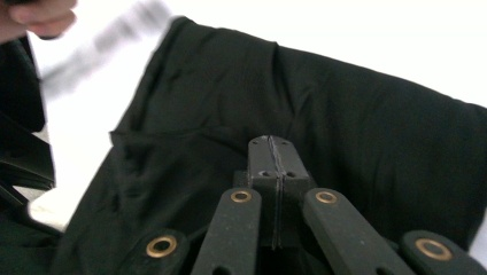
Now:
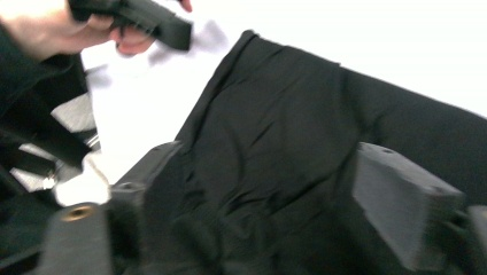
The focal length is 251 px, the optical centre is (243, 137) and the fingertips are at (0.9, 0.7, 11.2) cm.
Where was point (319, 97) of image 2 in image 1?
[252, 81]
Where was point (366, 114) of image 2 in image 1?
[299, 91]
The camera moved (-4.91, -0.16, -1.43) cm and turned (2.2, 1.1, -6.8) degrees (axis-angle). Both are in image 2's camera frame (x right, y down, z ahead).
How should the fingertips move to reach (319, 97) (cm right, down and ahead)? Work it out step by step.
Match in image 1: (252, 81)
Lens distortion: small
With the camera's turn undone = (252, 81) rotated by (-2.2, -1.1, 6.8) degrees = (253, 92)
Disparity in x = 253 − 319 = -66 px
Pixels from centre = 253 − 243 = 10 px
Depth = (focal length × move right − pixels from centre × move ahead) / disparity = (251 × (-4.91) − 10 × (-1.43)) / (-66) = (-1232.41 − (-14.3)) / (-66) = -1218.11 / (-66) = 18.5 cm
Right of the camera = (x − centre x) × depth / focal length = (319 − 243) × 18.5 / 251 = 5.6 cm
Down from the camera = (y − centre y) × depth / focal length = (97 − 137) × 18.5 / 251 = -2.9 cm
From the fingertips = (right, down, depth) − fingertips = (5.6, -2.9, 18.5) − (0.9, 0.7, 11.2) = (4.7, -3.6, 7.3) cm
Would closing now pinch that exact spot? no
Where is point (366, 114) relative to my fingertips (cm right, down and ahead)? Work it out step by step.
Match in image 1: (299, 91)
Lens distortion: small
With the camera's turn undone = (299, 91) rotated by (-2.2, -1.1, 6.8) degrees = (298, 108)
Disparity in x = 298 − 366 = -68 px
Pixels from centre = 298 − 243 = 55 px
Depth = (focal length × move right − pixels from centre × move ahead) / disparity = (251 × (-4.91) − 55 × (-1.43)) / (-68) = (-1232.41 − (-78.65)) / (-68) = -1153.76 / (-68) = 17.0 cm
Right of the camera = (x − centre x) × depth / focal length = (366 − 243) × 17.0 / 251 = 8.3 cm
Down from the camera = (y − centre y) × depth / focal length = (114 − 137) × 17.0 / 251 = -1.6 cm
From the fingertips = (right, down, depth) − fingertips = (8.3, -1.6, 17.0) − (0.9, 0.7, 11.2) = (7.4, -2.3, 5.8) cm
Would closing now pinch that exact spot? no
